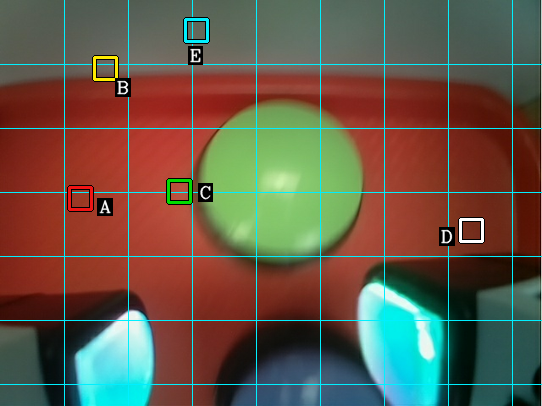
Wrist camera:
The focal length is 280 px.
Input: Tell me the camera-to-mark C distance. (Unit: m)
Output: 0.143 m.
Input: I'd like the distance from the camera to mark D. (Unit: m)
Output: 0.143 m.
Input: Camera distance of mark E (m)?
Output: 0.120 m.
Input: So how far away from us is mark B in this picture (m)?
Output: 0.137 m.
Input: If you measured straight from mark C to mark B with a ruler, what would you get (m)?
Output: 0.074 m.
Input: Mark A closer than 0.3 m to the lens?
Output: Yep.
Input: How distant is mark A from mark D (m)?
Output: 0.208 m.
